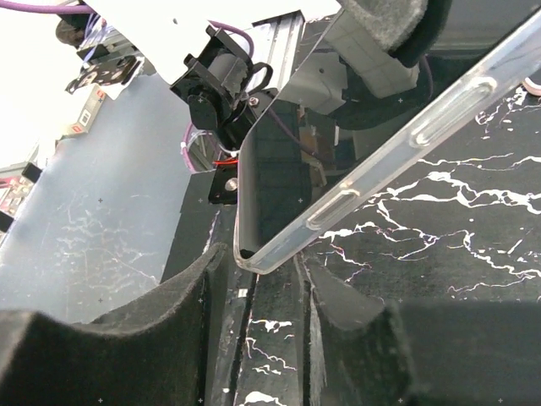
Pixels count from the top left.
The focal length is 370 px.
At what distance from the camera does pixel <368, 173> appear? Approx. 92 millimeters
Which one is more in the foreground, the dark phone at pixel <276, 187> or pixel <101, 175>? The dark phone at pixel <276, 187>
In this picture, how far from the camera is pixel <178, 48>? Approx. 376 millimeters
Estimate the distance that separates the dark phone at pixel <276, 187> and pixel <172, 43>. Approx. 305 millimeters
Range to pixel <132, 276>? Approx. 458 millimeters
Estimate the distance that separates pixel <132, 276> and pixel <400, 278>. Approx. 319 millimeters
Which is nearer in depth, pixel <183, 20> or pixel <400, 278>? Pixel <400, 278>
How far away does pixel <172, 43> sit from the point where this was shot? Approx. 372 millimeters
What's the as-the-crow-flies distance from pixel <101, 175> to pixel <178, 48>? Approx. 324 millimeters
